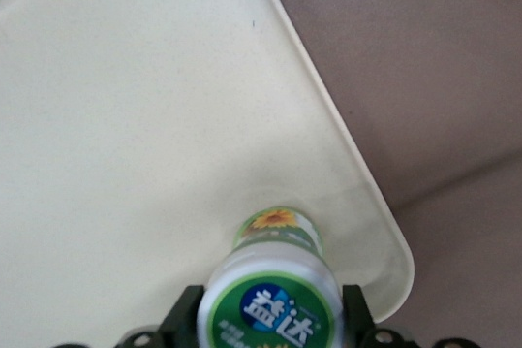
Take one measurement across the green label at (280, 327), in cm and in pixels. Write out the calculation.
Physical size ≈ 4.5 cm
Edge pixels: (209, 334), (333, 323)
Apparent size = sqrt((333 - 209)^2 + (334 - 323)^2) = 124 px
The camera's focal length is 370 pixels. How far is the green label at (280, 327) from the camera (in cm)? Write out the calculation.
Distance = focal length * physical size / apparent size = 370 * 4.5 / 124 = 13.4 cm
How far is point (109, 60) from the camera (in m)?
0.209
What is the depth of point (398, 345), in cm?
10.0
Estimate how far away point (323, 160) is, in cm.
21.0
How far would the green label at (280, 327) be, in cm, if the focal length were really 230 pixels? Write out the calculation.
Distance = focal length * physical size / apparent size = 230 * 4.5 / 124 = 8.3 cm
